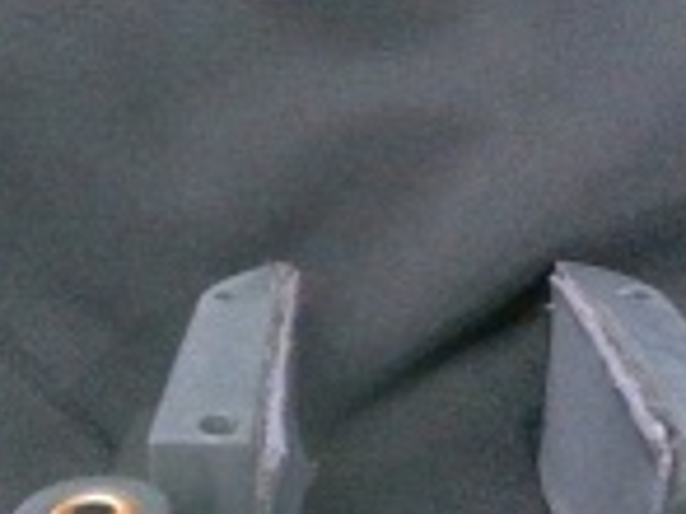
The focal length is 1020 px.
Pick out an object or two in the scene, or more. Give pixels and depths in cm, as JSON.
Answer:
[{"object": "dark cloth", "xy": [506, 11], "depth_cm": 16.4}]

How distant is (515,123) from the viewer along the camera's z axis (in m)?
0.15

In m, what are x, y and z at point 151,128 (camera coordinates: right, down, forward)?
(-0.030, -0.020, 0.157)

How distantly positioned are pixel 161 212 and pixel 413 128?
4.0 cm

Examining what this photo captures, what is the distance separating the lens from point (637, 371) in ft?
0.28

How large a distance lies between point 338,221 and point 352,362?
0.02 m

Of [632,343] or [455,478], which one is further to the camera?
[455,478]

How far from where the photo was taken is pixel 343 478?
0.443 feet

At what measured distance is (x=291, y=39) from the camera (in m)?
0.16

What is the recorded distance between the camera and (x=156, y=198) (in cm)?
15.2

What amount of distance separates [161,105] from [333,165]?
0.03 meters

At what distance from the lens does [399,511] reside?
0.428 feet

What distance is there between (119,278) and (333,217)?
0.03m

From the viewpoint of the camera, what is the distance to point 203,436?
0.08 meters

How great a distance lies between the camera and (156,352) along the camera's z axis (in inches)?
5.60

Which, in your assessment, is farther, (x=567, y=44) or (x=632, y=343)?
(x=567, y=44)

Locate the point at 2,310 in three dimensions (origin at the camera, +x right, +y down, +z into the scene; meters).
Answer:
(-0.049, 0.008, 0.144)
